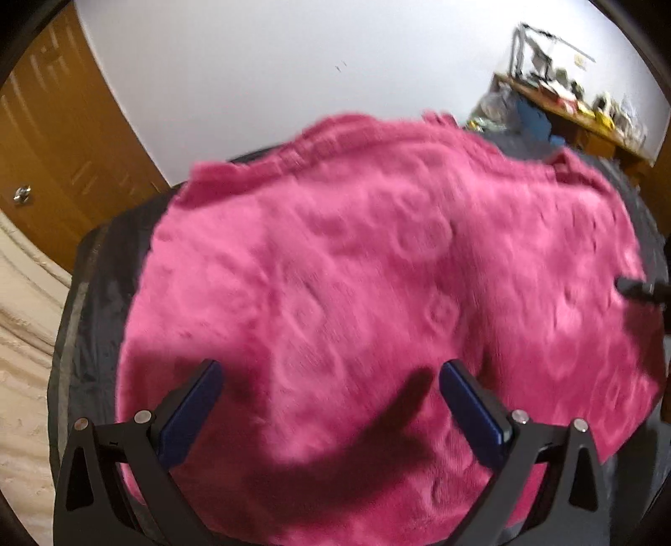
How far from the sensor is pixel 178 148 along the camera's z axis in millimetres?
1187

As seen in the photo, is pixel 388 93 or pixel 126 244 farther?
pixel 388 93

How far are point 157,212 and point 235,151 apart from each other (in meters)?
1.214

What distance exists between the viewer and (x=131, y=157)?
95.8cm

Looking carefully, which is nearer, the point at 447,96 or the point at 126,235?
the point at 126,235

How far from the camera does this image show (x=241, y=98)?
3.367ft

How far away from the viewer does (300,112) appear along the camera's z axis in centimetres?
116.8

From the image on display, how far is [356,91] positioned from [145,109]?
1178 mm

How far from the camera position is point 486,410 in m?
0.067

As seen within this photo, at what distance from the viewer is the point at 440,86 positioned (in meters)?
1.029

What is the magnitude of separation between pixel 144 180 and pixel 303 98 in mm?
1008

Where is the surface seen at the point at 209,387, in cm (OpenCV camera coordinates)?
(-4.9, 4.1, 9.0)

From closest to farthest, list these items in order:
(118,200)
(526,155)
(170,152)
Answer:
(526,155), (118,200), (170,152)

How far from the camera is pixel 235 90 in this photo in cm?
96.8

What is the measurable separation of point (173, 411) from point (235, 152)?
1.609m

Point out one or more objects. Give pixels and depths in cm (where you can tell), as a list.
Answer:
- pink fleece garment [377, 273]
- cluttered wooden desk [562, 113]
- white wall [272, 84]: 99.0 cm

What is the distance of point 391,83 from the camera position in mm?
1034

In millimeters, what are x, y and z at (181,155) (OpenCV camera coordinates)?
(-923, -803, 1239)
